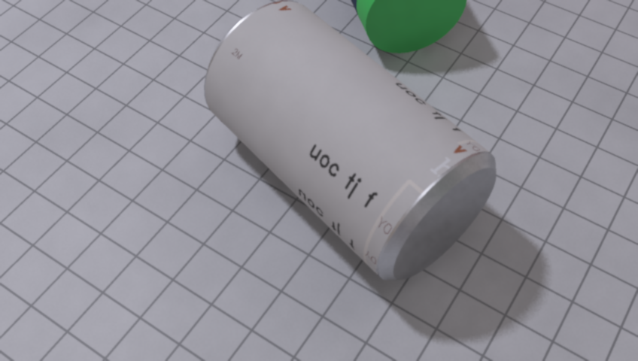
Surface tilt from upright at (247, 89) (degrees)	38
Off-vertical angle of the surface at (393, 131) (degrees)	87
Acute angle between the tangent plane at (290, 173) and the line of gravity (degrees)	9
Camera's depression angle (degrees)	55
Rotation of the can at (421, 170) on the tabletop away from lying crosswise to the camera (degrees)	49
